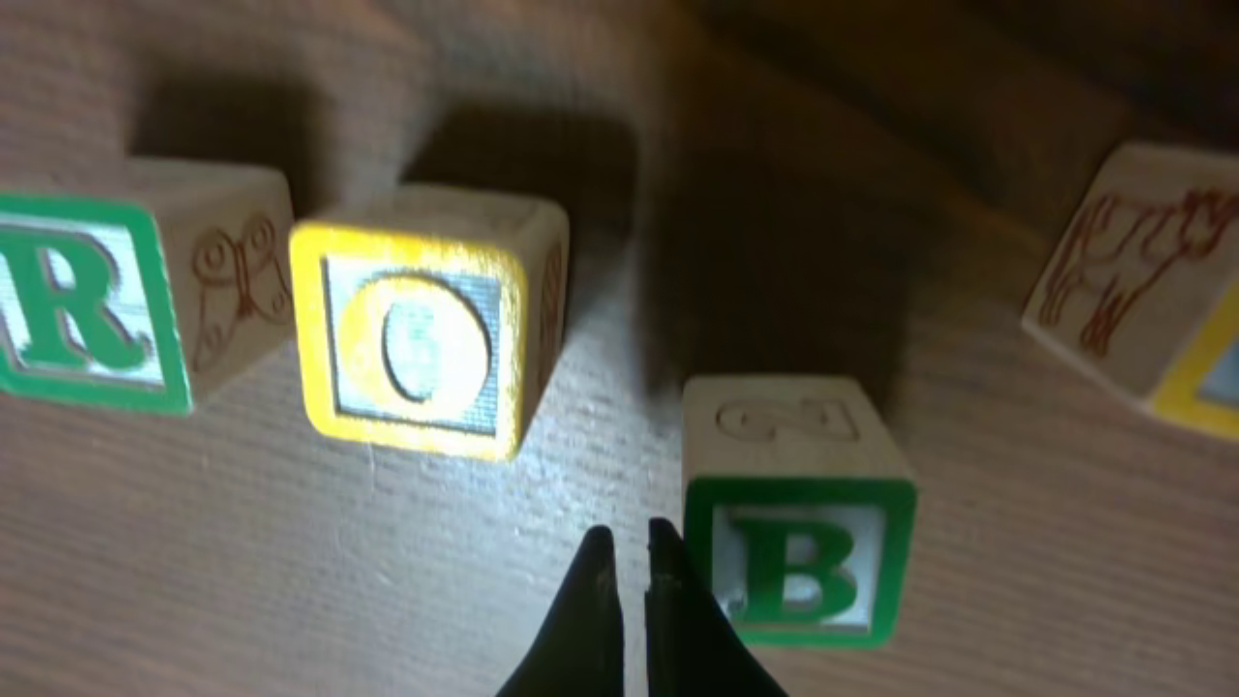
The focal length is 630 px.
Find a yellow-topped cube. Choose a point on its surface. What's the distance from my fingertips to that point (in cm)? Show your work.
Where the fingertips would meet: pixel (611, 576), depth ≈ 9.5 cm
Yellow-topped cube: pixel (428, 268), depth ≈ 7.5 cm
Ahead = object depth - fingertip depth = 7.5 - 9.5 = -2.0 cm
Right of the fingertips ≈ -2.2 cm
Down from the fingertips ≈ -4.4 cm
Straight-line distance = sqrt(ahead^2 + right^2 + down^2) = sqrt((-2.0)^2 + (-2.2)^2 + (-4.4)^2) = 5.3 cm
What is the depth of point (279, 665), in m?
0.150
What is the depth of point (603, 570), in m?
0.077
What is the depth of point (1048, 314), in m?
0.093
